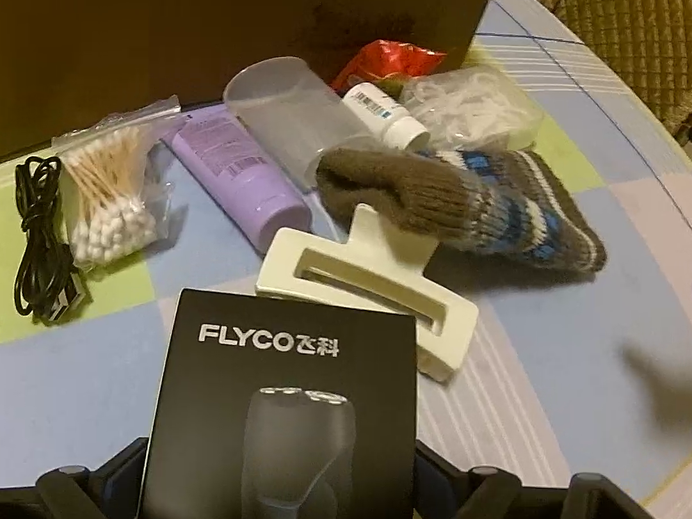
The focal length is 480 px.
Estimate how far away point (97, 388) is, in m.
0.179
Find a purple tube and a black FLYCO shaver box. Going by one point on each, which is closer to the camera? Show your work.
Purple tube: pixel (242, 175), depth ~ 19.7 cm
Black FLYCO shaver box: pixel (287, 431), depth ~ 11.5 cm
Compare the depths: 11.5 < 19.7
Answer: black FLYCO shaver box
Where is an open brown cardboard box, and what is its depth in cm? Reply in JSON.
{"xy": [178, 21], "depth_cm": 19.1}
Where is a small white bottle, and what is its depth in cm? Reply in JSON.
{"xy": [386, 114], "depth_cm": 22.3}
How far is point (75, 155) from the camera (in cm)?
21.5
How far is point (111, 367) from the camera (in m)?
0.183
